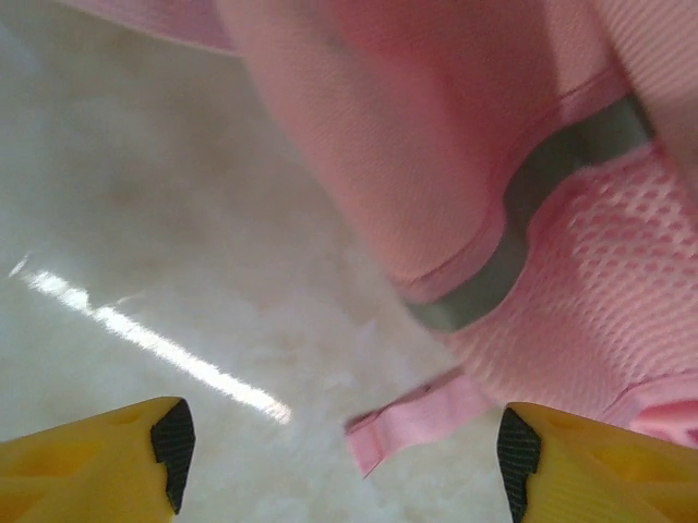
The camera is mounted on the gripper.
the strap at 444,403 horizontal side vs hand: right
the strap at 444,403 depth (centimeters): 19
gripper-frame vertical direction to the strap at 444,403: down
